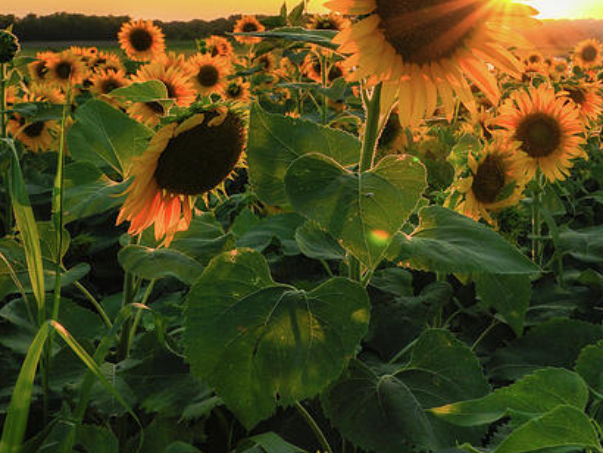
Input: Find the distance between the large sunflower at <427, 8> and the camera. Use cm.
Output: 90.4 cm.
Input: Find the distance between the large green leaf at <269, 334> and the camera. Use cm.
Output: 76.8 cm.
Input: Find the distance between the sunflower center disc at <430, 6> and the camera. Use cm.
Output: 90.5 cm.
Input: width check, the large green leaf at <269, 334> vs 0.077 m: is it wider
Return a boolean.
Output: True
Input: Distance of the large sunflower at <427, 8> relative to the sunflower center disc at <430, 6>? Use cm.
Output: 0.4 cm.
